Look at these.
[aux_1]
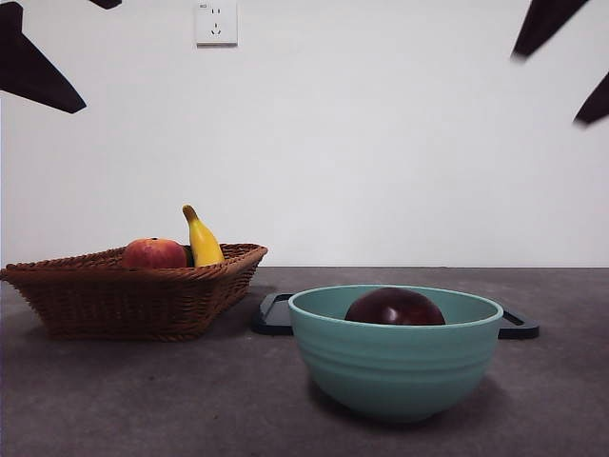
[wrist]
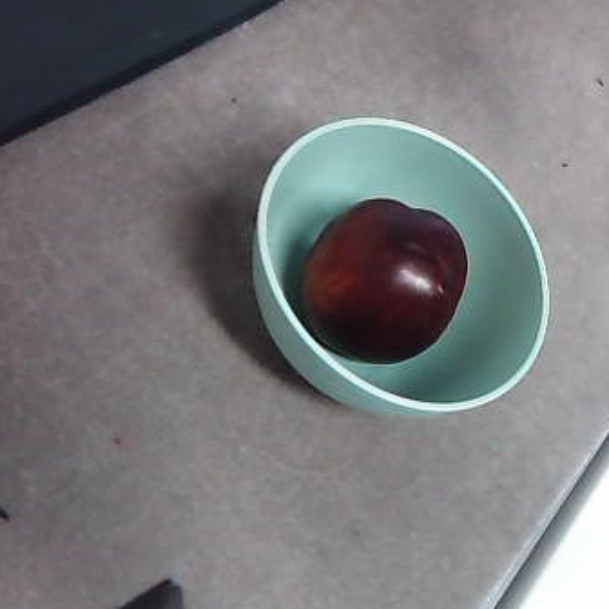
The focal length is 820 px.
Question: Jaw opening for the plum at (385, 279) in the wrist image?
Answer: about 60 millimetres

